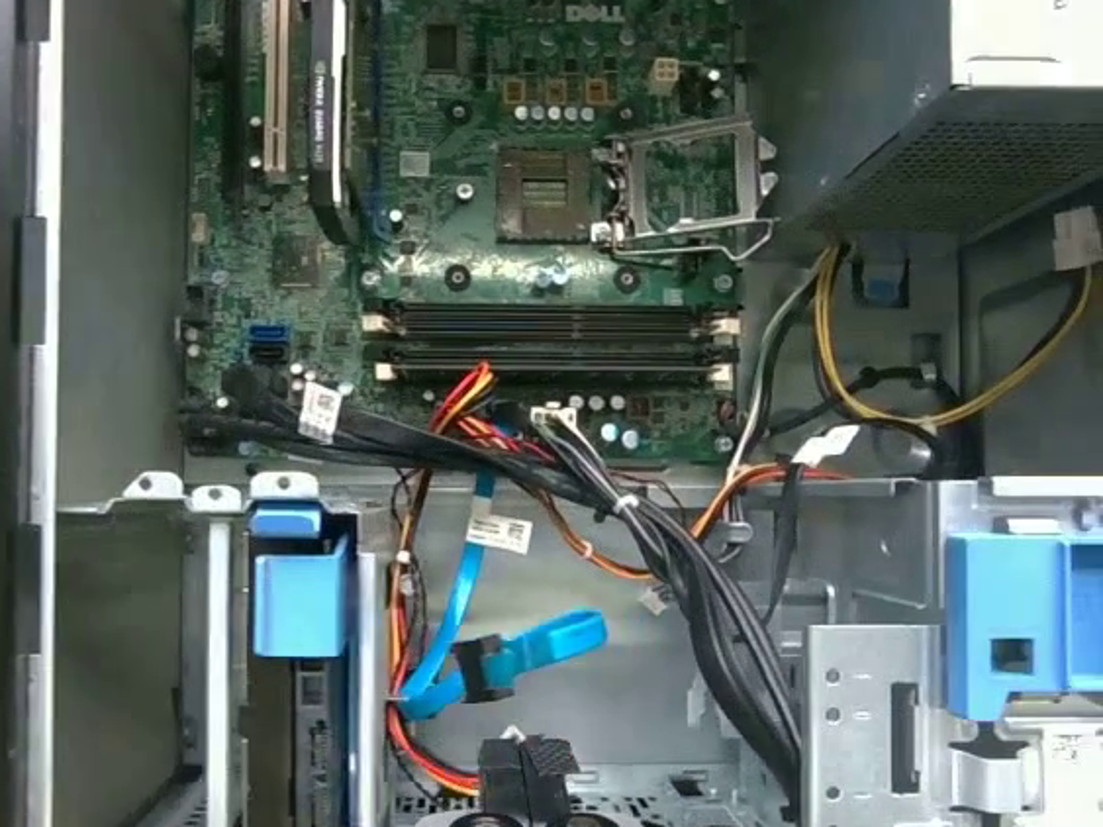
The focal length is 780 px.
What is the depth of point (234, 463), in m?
0.349
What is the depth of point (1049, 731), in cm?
19.7
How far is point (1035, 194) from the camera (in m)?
0.277
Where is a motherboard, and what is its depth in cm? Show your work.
Location: (443, 185)
Endpoints: (191, 205), (750, 232)
Span in the image = √((750 - 191)² + (232 - 205)²) = 560 px
True span ≈ 24.3 cm
Distance from the camera = focal length × true span / span in the image = 780 × 24.3 / 560 = 33.8 cm
